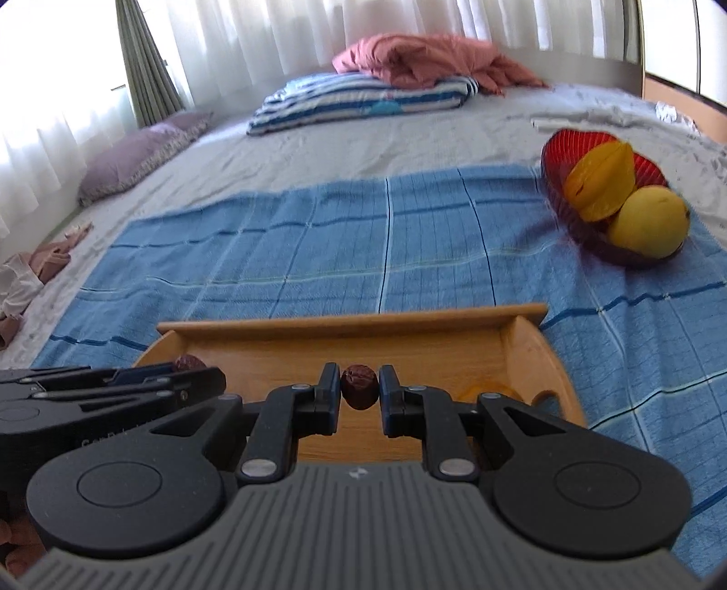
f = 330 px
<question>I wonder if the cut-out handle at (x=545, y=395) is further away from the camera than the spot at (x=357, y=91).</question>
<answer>Nope</answer>
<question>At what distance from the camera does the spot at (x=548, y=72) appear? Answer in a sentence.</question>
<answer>It's 111.1 centimeters away.</answer>
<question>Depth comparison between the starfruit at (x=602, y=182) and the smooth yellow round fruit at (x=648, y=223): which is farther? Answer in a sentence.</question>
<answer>I'd go with the starfruit.</answer>
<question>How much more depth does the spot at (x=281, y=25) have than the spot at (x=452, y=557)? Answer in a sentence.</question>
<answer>I'd say 108.9 centimeters.</answer>
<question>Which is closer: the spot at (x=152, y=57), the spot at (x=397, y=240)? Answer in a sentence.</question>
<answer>The spot at (x=397, y=240) is the nearer one.</answer>
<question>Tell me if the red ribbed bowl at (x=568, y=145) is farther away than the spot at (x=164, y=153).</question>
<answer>Nope</answer>
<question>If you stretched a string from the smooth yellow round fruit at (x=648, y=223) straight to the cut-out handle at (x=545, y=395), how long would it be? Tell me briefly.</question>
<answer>approx 23.4 centimeters</answer>
